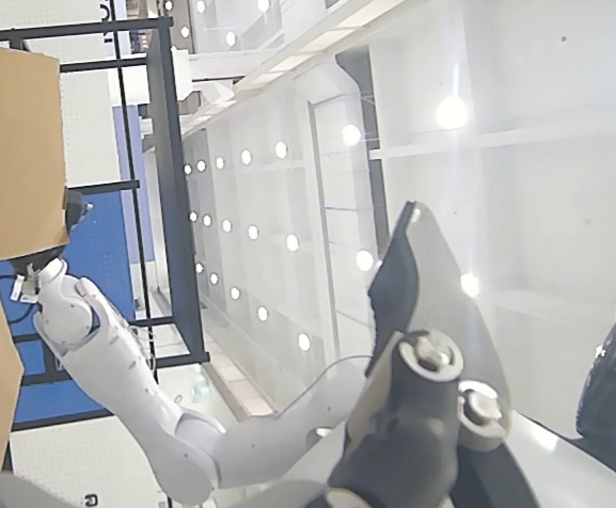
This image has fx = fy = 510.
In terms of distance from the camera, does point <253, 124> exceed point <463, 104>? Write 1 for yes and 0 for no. 1
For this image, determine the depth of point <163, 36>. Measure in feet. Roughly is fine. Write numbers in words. three feet
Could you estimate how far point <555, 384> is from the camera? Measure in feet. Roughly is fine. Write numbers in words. sixteen feet
